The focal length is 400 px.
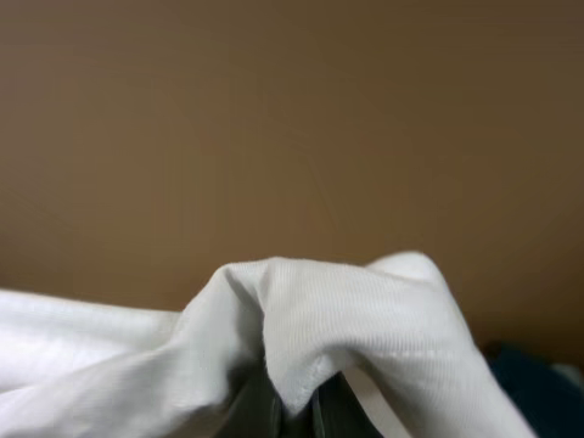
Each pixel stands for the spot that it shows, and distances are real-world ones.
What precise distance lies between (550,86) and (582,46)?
4.4cm

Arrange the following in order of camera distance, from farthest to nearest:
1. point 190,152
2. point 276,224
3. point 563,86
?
point 276,224 > point 190,152 > point 563,86

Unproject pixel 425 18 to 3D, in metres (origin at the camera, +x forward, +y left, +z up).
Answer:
(0.397, -0.137, 0.205)

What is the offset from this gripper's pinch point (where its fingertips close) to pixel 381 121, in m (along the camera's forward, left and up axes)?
(0.381, -0.107, 0.154)

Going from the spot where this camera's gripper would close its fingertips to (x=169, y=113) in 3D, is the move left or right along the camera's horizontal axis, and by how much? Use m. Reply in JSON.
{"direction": "left", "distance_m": 0.171}

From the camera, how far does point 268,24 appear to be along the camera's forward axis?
44.2 centimetres

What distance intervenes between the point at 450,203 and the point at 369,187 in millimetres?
111

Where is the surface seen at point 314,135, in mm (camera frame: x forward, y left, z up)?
(511, -30, 108)

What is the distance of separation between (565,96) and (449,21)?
14.9 cm

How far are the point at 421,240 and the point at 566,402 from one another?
0.317 metres

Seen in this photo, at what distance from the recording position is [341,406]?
0.063 metres

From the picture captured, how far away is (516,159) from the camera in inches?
18.20

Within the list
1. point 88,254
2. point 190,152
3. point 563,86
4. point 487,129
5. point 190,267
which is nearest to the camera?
point 563,86

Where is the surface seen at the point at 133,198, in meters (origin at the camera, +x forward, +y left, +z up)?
(0.669, 0.266, 0.034)

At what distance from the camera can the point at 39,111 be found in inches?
23.75

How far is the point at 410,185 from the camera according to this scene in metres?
0.522

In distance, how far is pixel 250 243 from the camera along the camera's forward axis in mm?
666

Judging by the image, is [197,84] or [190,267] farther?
[190,267]

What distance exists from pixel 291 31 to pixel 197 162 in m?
0.239

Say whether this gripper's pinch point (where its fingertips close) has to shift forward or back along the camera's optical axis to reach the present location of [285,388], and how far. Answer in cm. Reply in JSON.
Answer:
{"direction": "back", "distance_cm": 2.3}

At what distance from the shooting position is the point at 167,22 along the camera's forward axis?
0.471 meters

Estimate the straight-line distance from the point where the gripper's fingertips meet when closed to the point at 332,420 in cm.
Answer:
3.7

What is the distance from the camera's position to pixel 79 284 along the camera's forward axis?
87.4 centimetres

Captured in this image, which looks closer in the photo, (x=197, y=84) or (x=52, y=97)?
(x=197, y=84)

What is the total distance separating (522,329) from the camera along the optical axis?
0.640 metres

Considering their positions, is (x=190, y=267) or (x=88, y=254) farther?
(x=88, y=254)

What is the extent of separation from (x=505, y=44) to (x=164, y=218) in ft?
1.801
